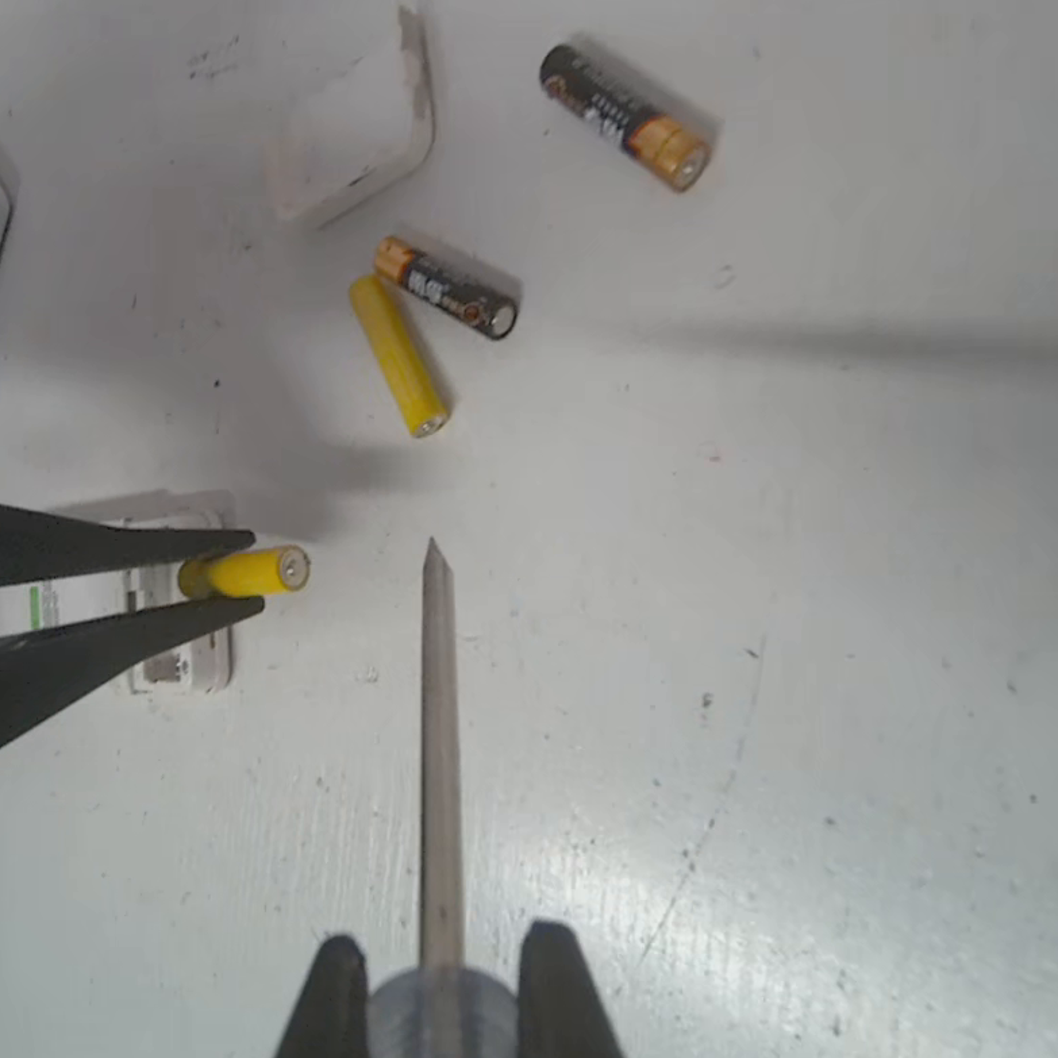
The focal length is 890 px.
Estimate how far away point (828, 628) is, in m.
0.16
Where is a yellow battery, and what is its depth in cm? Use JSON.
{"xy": [374, 303], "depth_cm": 23.2}
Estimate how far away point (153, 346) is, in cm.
31.9
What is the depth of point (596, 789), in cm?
19.3
